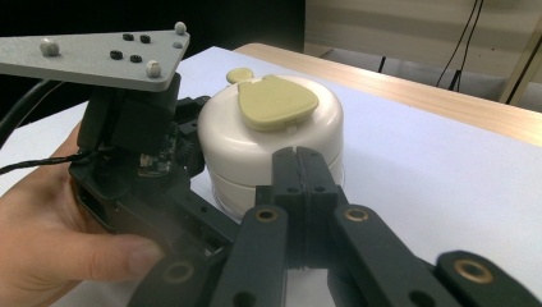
### How much distance separates the camera from the point at (376, 30), in millimeters? Just the number.
1324

### Which is further off, the point at (295, 188) or the point at (79, 156)?
point at (79, 156)

### Tell me the distance between the point at (295, 188) and the point at (376, 30). [millimeters] Just the number.
1470

### Say which is nearer to the lens: the point at (381, 200) or the point at (384, 65).
point at (381, 200)

### How far are the point at (309, 102) and the point at (389, 224) from each other, in millimeters? Just the number.
152

### The point at (309, 102) — depth, in millimeters? Just the number.
107

